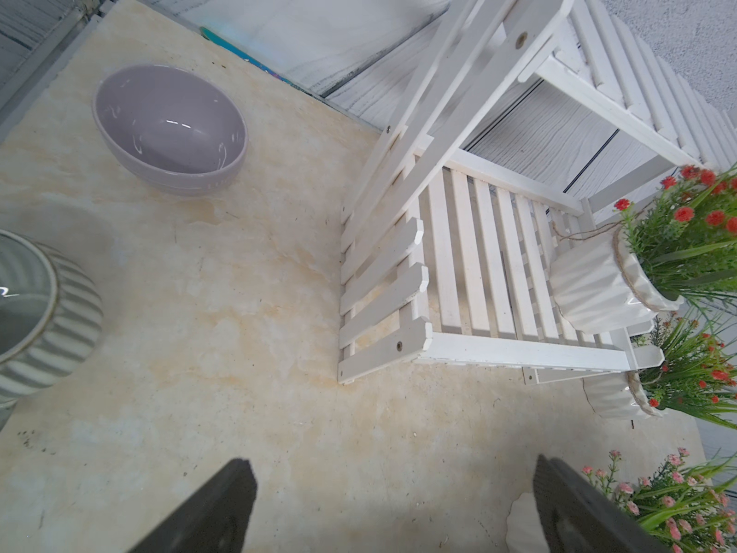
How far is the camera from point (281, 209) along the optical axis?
1.228ft

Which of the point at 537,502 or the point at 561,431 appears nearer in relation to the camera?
the point at 537,502

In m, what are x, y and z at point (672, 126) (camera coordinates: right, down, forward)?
(0.195, -0.090, 0.191)

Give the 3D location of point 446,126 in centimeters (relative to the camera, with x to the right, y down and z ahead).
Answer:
(5.1, -9.1, 20.3)

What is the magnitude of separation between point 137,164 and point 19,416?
19.1cm

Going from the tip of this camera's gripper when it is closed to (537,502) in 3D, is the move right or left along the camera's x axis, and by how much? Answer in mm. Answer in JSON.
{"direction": "right", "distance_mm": 44}

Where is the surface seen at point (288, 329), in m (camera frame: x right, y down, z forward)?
(-0.082, 0.053, 0.326)

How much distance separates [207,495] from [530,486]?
0.437 m

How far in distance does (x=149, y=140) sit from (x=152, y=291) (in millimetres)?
141

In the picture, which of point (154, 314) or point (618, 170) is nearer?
point (154, 314)

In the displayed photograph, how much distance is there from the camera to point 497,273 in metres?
0.290

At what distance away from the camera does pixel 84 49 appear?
35.1 cm

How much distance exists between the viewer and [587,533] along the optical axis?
0.209 ft

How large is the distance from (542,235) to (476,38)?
23.0cm

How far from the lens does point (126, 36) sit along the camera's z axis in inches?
14.77

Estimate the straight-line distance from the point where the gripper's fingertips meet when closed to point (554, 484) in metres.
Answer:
0.047

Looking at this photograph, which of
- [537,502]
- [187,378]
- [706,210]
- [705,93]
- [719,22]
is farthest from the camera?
[705,93]

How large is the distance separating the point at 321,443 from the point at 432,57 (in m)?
0.324

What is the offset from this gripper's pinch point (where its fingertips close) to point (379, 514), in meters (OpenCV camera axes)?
(0.006, 0.164, 0.201)

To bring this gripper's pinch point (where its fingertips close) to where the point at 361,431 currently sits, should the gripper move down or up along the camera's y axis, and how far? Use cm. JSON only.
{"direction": "down", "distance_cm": 9.7}

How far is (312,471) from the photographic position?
285mm

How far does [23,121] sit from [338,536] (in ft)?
1.480

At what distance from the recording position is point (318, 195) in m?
0.403

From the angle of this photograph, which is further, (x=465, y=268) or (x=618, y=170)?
(x=618, y=170)

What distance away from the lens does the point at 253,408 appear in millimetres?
287

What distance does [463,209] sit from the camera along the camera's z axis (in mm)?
306

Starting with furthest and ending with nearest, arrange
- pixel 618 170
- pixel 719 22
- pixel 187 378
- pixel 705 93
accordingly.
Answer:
1. pixel 618 170
2. pixel 705 93
3. pixel 719 22
4. pixel 187 378
